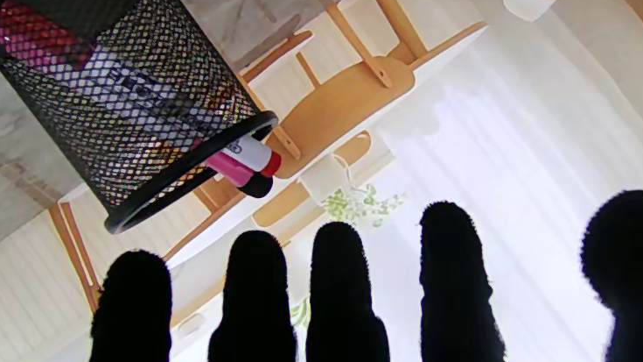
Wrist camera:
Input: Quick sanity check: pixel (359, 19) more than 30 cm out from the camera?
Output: Yes.
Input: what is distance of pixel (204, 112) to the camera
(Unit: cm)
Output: 20.5 cm.
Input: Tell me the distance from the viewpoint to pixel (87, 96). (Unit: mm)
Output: 198 mm.
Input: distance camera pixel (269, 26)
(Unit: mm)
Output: 433 mm.
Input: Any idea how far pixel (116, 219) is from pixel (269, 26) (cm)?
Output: 28.7 cm.
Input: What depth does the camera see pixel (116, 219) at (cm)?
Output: 19.1 cm.
